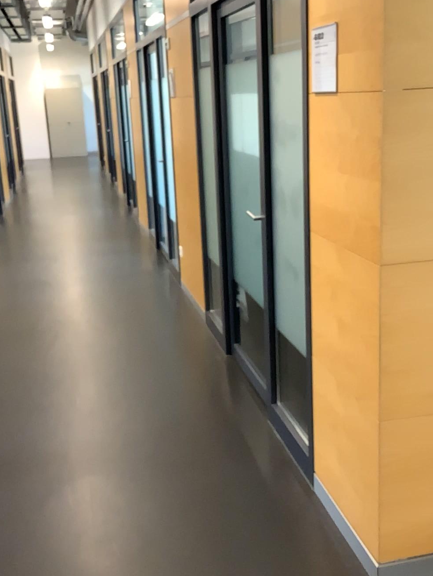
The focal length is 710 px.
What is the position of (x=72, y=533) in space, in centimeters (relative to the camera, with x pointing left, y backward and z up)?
(54, -268, -92)

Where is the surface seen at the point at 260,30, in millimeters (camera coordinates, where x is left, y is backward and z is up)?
(-192, -3020, 1117)

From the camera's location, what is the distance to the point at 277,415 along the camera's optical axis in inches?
141

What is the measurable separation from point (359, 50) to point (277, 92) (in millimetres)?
1017

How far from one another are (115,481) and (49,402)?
0.94 metres

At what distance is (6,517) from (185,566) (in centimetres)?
78

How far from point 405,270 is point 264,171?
1.13 metres

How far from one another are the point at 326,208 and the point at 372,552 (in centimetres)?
115

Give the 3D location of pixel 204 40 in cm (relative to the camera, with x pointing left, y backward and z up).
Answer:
(7, -413, 147)

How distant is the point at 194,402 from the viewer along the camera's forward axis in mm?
3768

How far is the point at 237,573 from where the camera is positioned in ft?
7.96

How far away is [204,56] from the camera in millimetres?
4174

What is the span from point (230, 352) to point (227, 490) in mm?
1568

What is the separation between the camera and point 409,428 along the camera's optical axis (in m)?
2.26

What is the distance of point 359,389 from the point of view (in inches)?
90.3

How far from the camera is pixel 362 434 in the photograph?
2310mm

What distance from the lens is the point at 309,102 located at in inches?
96.6

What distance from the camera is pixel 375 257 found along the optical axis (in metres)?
2.14
